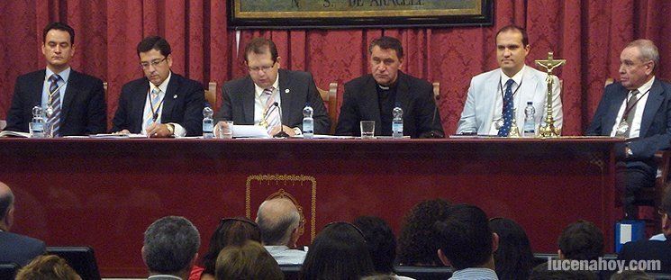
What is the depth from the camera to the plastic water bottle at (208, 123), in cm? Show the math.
Opposite edges: (207, 105), (208, 138)
Actual size across the line of sight ≈ 20.1 cm
Size in pixels = √((208 - 207)² + (138 - 105)²) = 33 px
Focal length ≈ 1840 px
Depth = focal length × actual size / size in pixels = 1840 × 20.1 / 33 = 1120.7 cm
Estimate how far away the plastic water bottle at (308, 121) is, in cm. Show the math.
Opposite edges: (308, 104), (307, 138)
Actual size across the line of sight ≈ 20.6 cm
Size in pixels = √((308 - 307)² + (138 - 104)²) = 34 px
Depth = focal length × actual size / size in pixels = 1840 × 20.6 / 34 = 1114.8 cm
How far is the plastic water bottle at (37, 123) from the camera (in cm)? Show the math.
Opposite edges: (36, 105), (36, 137)
Actual size across the line of sight ≈ 19.4 cm
Size in pixels = 137 - 105 = 32 px
Depth = focal length × actual size / size in pixels = 1840 × 19.4 / 32 = 1115.5 cm
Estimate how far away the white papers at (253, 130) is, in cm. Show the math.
Opposite edges: (231, 130), (268, 131)
Actual size across the line of sight ≈ 21.7 cm
Size in pixels = √((268 - 231)² + (131 - 130)²) = 37 px
Depth = focal length × actual size / size in pixels = 1840 × 21.7 / 37 = 1079.1 cm
